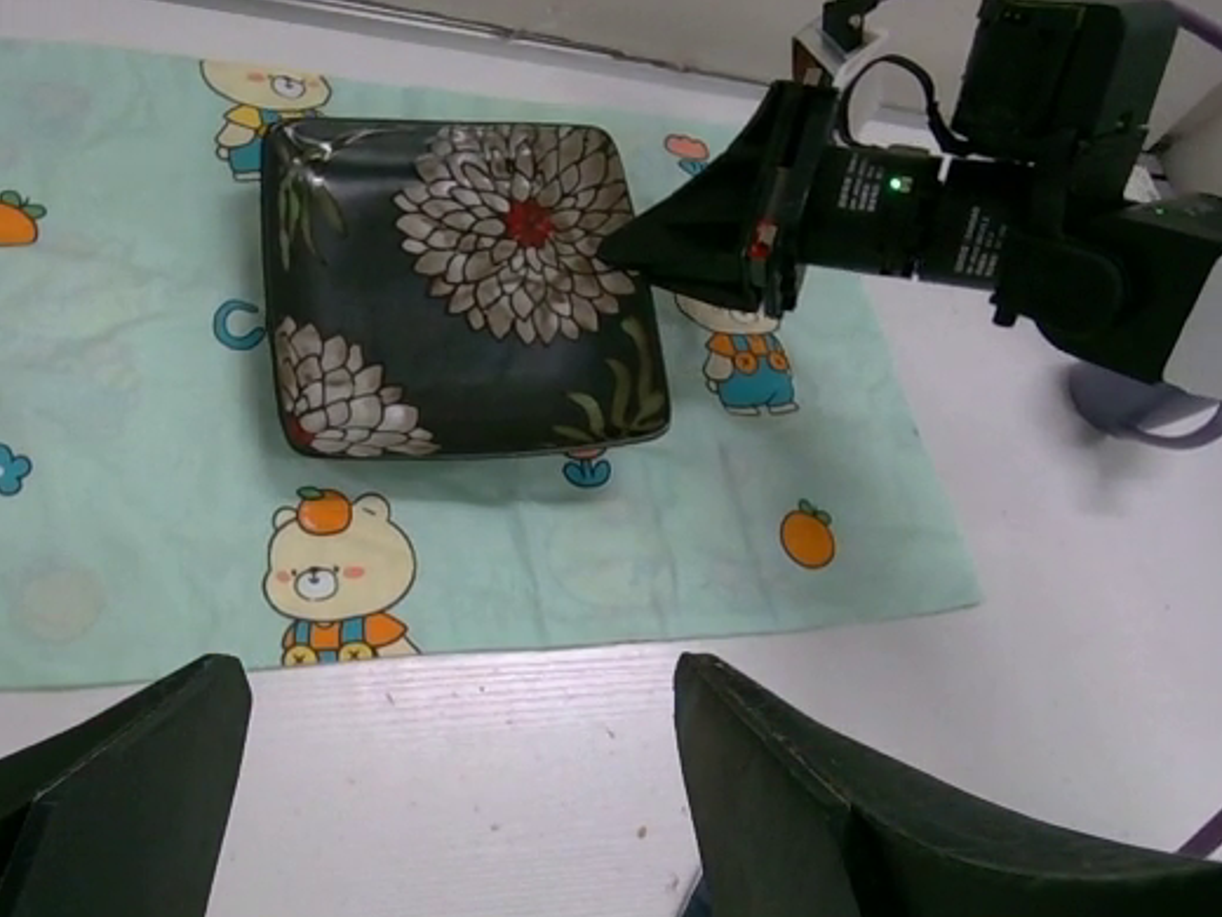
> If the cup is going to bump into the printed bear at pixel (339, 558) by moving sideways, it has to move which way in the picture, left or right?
left
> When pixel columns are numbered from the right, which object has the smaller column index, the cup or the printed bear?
the cup
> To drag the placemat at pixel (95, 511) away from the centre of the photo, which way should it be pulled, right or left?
left
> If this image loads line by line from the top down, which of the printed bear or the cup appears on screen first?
the cup
